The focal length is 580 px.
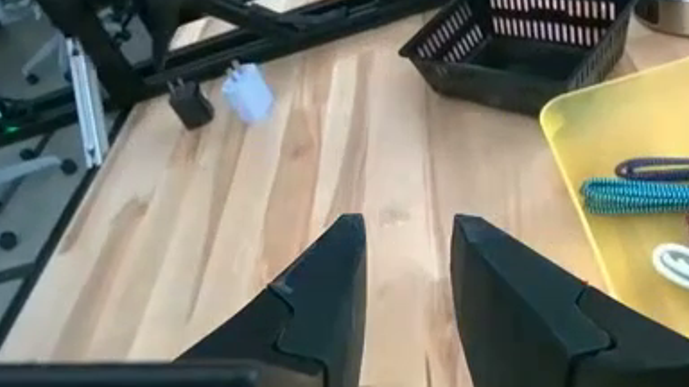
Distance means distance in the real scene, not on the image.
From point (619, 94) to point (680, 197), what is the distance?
0.070m

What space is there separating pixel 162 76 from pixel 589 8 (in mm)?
513

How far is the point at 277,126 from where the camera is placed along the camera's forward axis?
58.2 cm

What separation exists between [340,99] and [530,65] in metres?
0.184

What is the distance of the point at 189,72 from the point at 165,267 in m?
0.308

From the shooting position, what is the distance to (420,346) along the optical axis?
0.351 meters

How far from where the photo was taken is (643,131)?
0.363 meters

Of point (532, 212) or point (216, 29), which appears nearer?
point (532, 212)

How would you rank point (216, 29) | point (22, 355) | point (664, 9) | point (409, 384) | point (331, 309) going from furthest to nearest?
1. point (216, 29)
2. point (22, 355)
3. point (664, 9)
4. point (409, 384)
5. point (331, 309)

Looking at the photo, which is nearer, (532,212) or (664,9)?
(532,212)

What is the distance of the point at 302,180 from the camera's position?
50.6 centimetres

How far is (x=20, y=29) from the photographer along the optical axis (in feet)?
12.896

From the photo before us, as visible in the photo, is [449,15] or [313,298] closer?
[313,298]

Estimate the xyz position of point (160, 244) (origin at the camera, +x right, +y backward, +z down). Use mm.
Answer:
(-161, -522, 44)

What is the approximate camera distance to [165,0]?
0.357m

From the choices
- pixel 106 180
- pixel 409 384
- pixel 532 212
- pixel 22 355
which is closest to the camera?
pixel 409 384

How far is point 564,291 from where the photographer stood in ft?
0.245

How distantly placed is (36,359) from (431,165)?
34.9 centimetres

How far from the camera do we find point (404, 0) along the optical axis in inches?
24.49

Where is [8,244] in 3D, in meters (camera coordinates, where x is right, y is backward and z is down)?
(-1.515, -2.676, 0.226)

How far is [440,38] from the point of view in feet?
1.671

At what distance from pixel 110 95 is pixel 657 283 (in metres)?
0.644

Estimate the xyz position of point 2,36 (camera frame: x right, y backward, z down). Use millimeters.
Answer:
(-2337, -3948, -1076)
